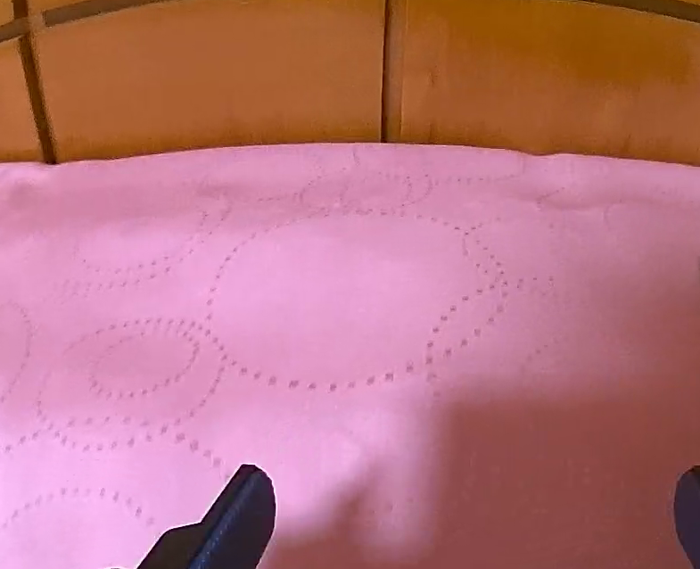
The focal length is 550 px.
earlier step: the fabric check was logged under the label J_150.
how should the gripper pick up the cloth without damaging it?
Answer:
pinch a loose fold or edge gently and lift slowly so the fabric doesn't snag or tear.
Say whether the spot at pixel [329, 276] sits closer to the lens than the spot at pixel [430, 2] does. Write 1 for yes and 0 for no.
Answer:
1
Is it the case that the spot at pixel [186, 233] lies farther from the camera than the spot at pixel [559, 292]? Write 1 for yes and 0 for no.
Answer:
1
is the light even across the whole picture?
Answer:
no, there's a shadow at lower right
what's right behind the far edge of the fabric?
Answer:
an orange-brown panelled surface with dark lines is just beyond the fabric's far edge.
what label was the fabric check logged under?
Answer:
the fabric check was logged under J_150.
